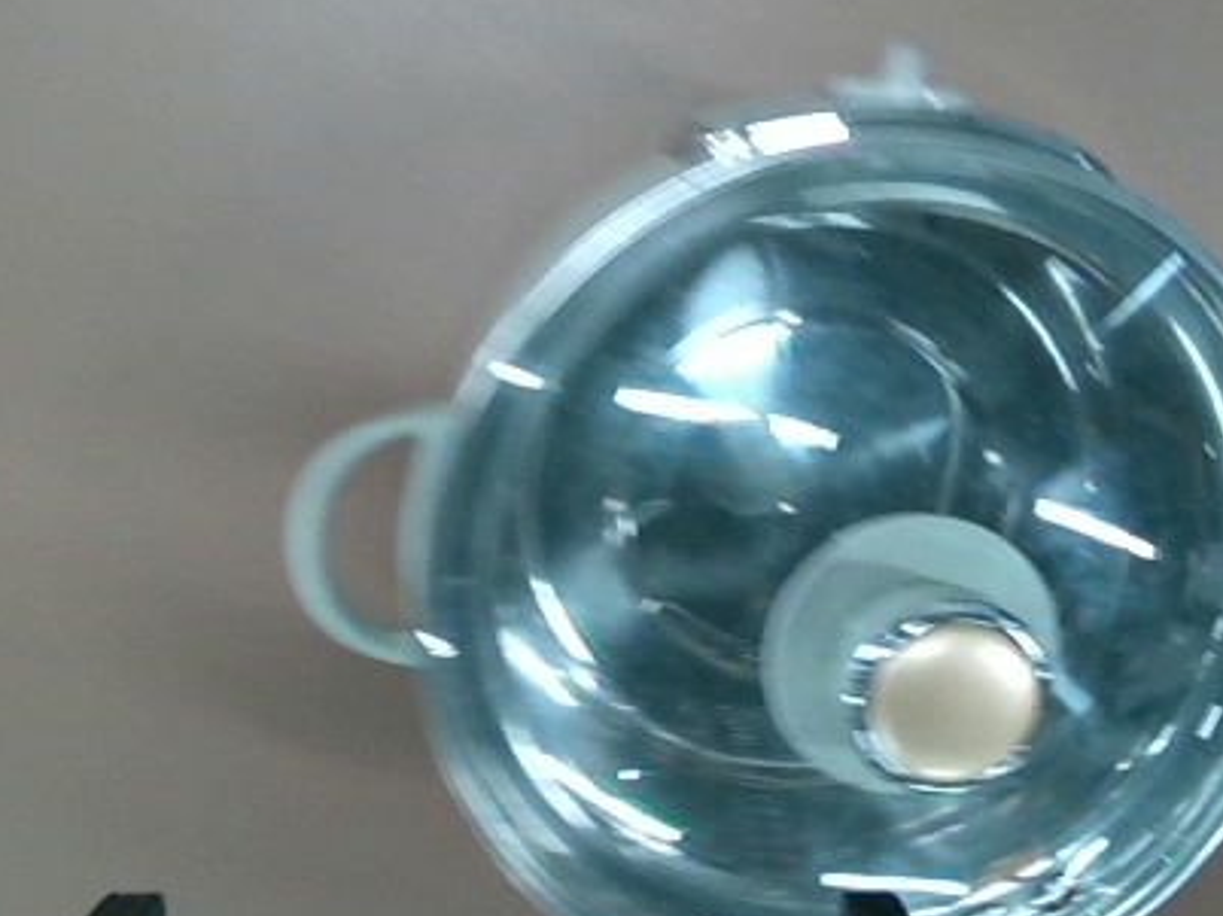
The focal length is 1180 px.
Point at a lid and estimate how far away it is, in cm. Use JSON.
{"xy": [1017, 607], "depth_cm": 26.4}
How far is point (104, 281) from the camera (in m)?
0.41
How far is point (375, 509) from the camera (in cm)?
43.7
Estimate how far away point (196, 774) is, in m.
0.46
